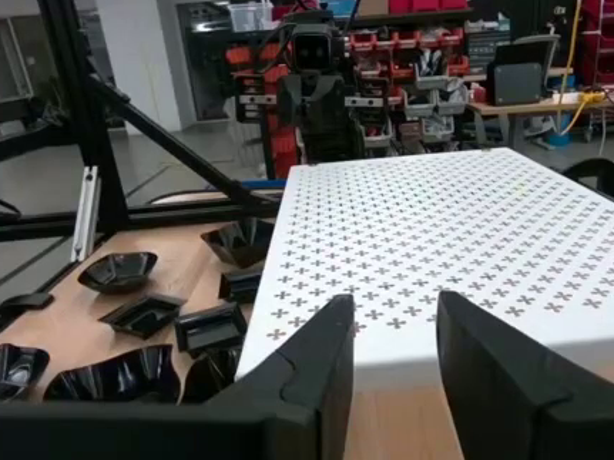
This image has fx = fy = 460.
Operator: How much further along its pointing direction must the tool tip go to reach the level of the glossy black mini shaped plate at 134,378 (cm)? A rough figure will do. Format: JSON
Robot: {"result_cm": 19}
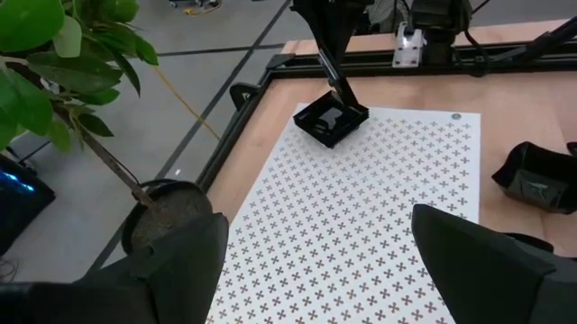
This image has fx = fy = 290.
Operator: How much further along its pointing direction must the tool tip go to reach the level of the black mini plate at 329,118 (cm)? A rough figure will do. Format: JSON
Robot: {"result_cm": 24}
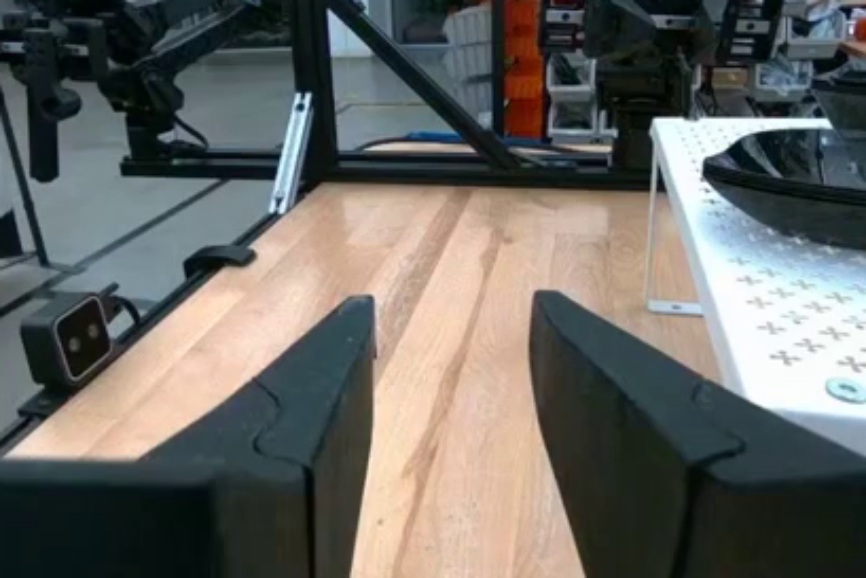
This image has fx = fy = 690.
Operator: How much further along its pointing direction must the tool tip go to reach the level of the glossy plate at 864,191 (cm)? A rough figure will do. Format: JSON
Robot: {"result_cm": 11}
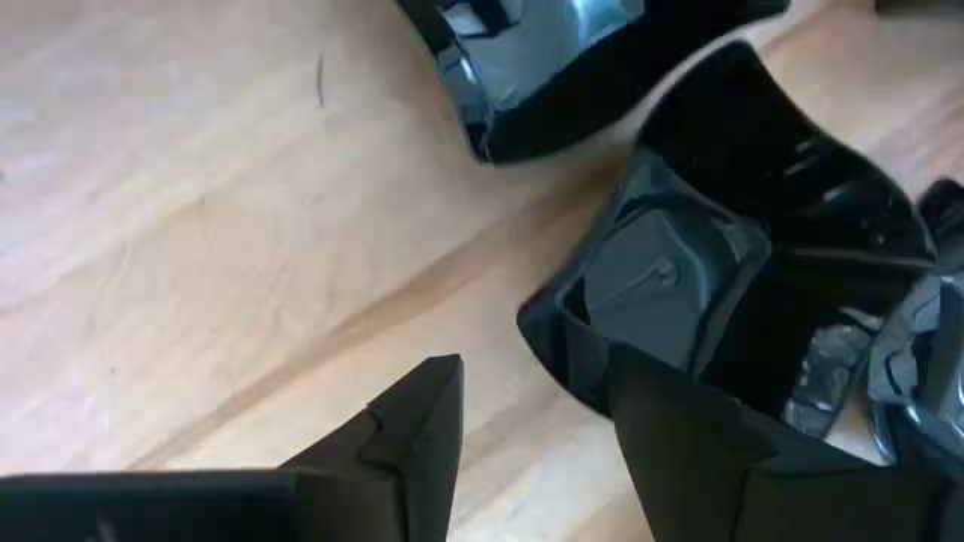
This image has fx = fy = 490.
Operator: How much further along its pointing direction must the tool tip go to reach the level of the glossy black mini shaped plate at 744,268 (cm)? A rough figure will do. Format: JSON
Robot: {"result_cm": 3}
